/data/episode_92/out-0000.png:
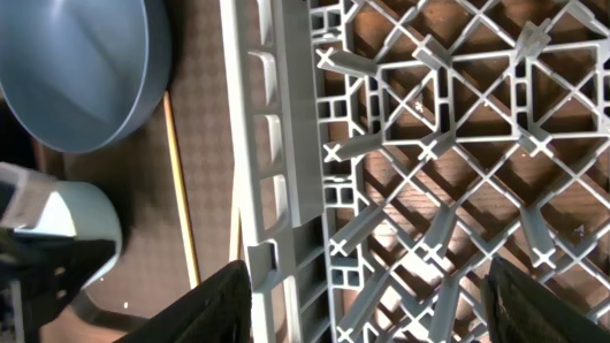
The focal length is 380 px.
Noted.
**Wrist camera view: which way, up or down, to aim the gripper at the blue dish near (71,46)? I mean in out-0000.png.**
Up

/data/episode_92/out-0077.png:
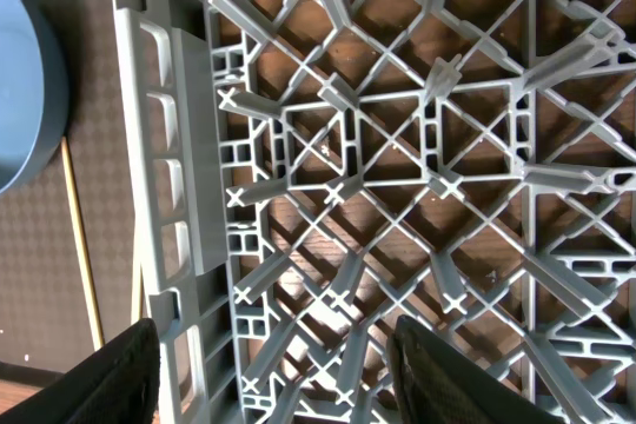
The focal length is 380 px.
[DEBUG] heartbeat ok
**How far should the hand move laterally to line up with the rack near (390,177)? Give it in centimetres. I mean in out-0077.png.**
Right by 8.0 cm

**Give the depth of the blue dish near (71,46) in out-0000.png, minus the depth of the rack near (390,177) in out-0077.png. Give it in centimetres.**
12.5 cm

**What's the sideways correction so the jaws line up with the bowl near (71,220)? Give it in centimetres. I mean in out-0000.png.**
Left by 26.3 cm

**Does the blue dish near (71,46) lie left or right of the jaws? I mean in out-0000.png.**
Left

